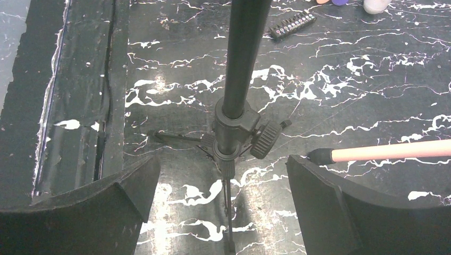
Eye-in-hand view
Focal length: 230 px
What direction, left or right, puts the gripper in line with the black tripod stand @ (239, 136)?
Right
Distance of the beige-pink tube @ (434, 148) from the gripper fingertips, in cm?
17.6 cm
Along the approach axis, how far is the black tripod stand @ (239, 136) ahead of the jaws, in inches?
0.5 in
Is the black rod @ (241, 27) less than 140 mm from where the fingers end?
Yep
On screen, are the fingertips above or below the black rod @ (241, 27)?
Below
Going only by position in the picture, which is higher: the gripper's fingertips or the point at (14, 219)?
The gripper's fingertips
